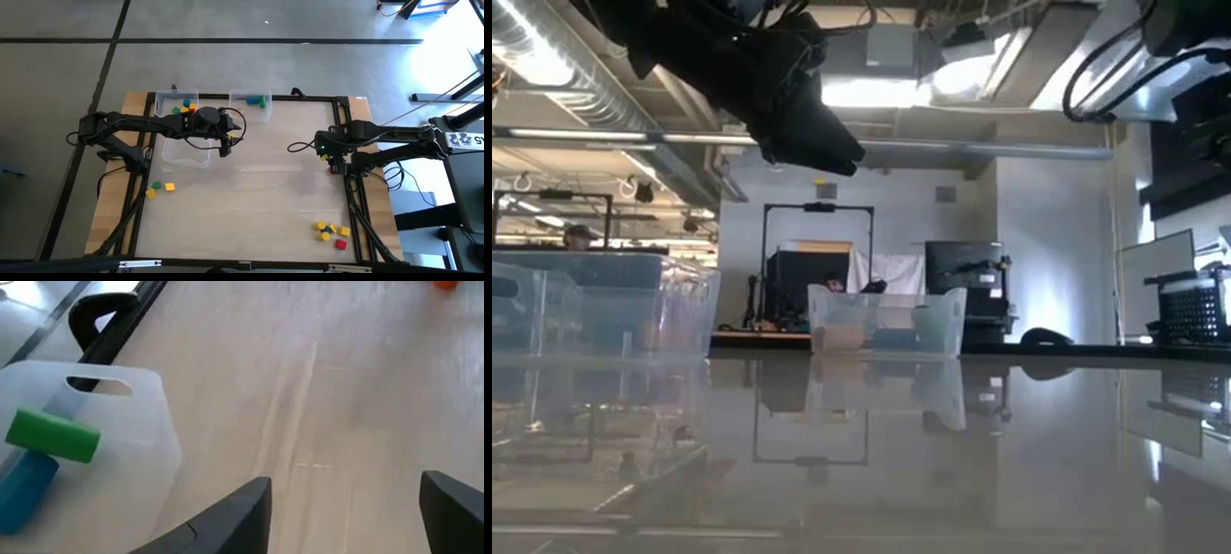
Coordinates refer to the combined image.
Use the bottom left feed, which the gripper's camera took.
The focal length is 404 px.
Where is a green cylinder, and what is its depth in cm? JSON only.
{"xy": [52, 437], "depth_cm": 31.2}
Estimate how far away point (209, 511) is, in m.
0.08
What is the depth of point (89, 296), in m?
0.44
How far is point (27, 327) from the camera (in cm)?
195.7
